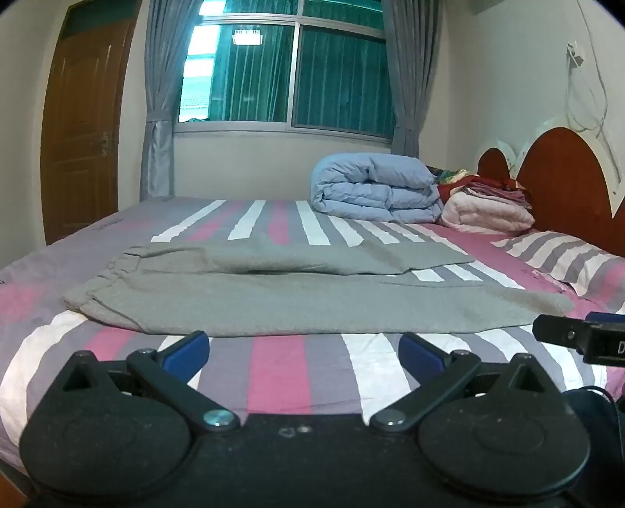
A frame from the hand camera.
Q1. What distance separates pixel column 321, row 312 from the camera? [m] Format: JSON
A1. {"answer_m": 0.388}

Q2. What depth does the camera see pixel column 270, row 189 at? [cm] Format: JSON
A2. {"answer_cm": 183.7}

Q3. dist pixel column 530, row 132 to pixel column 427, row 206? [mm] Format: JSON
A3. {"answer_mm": 796}

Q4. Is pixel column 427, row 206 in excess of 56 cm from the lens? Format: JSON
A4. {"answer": true}

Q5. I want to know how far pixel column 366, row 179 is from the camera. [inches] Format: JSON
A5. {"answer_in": 42.8}

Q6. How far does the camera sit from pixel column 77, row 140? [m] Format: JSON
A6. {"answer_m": 1.385}

